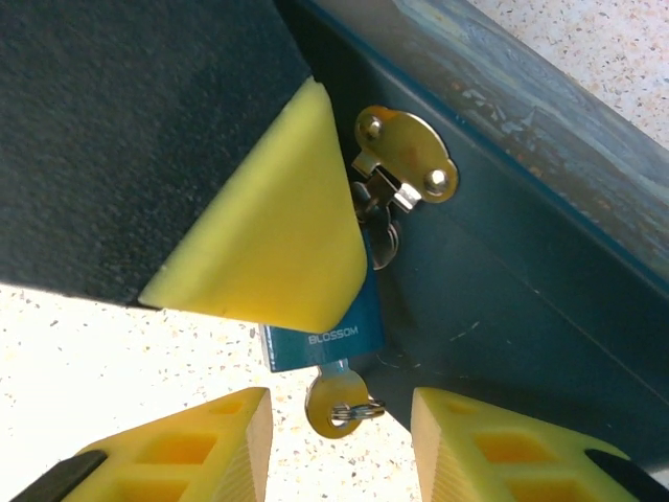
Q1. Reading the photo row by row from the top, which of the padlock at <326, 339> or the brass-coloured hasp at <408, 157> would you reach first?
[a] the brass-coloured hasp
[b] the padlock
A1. a

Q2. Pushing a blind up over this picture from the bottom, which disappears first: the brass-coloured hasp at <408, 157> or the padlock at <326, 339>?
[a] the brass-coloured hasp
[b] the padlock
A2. b

